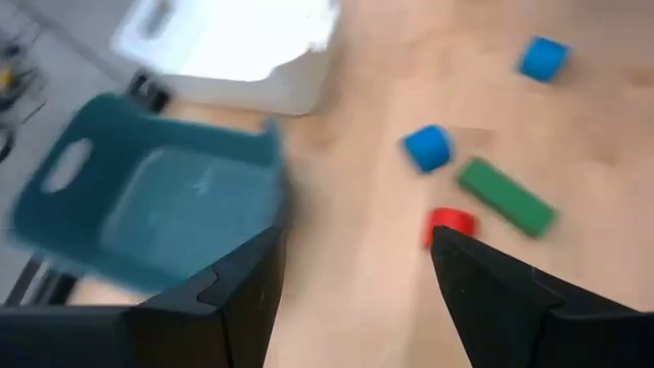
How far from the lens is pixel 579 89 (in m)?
0.29

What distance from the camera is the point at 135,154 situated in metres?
0.33

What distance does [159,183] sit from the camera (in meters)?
0.33

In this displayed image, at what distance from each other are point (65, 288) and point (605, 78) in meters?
0.52

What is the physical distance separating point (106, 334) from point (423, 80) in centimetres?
33.4

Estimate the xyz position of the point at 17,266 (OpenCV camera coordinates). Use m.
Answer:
(-0.303, 0.076, 0.319)

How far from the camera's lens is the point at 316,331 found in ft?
0.82

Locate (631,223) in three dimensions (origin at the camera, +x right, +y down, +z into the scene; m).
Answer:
(0.220, 0.026, 0.239)

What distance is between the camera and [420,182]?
0.927ft

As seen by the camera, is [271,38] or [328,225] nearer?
[328,225]

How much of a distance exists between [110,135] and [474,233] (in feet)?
1.07

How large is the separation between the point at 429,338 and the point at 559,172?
168mm

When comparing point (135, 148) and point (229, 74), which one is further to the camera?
point (229, 74)

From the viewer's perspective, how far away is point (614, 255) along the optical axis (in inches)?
9.15

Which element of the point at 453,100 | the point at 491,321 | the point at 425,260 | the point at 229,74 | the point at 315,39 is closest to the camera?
the point at 491,321

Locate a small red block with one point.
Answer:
(449, 222)

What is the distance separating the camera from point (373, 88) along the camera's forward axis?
332 millimetres

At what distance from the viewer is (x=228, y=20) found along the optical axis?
1.323ft
